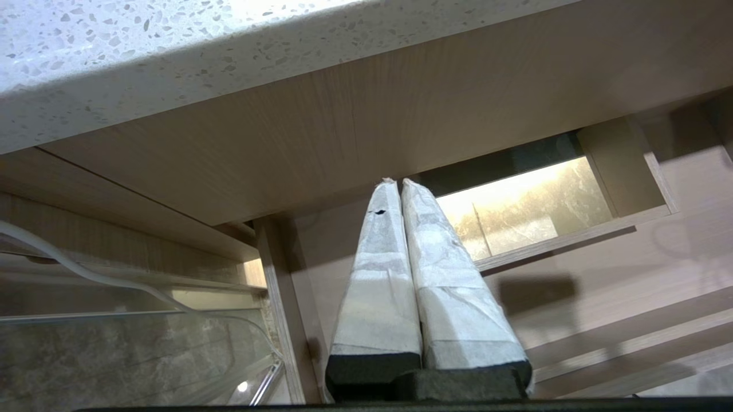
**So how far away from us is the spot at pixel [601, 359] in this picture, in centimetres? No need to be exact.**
57 cm

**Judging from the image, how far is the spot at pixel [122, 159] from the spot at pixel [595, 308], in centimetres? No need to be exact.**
77 cm

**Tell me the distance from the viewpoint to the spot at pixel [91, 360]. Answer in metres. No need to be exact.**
0.88 m

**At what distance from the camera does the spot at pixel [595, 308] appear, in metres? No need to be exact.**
0.69 m

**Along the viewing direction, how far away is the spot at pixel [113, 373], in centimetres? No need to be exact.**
87 cm

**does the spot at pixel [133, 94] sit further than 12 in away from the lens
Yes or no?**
No

